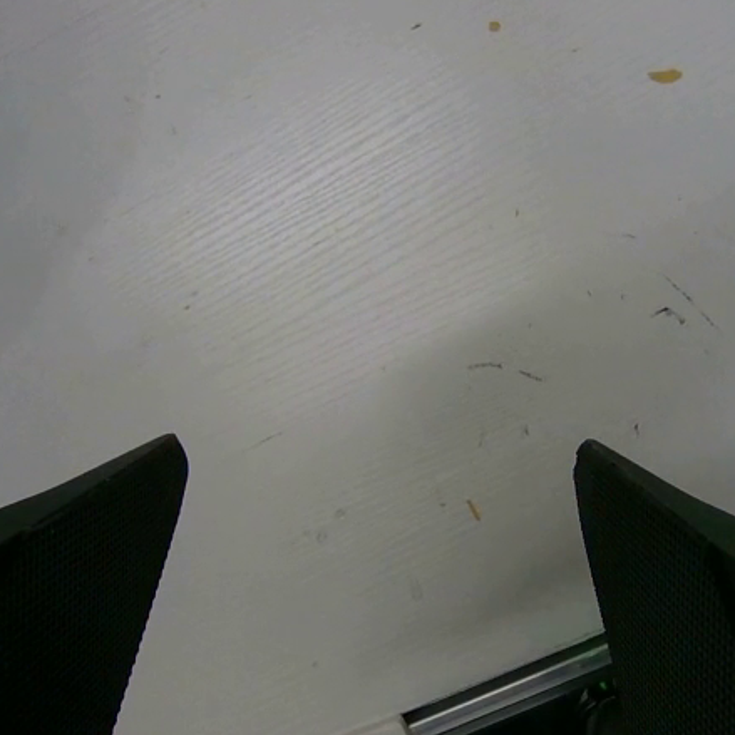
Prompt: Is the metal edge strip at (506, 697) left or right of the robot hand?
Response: Right.

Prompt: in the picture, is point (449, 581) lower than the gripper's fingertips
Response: Yes.

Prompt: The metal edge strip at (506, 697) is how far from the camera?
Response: 12.8 inches.

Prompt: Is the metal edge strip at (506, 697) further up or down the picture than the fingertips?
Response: Down.

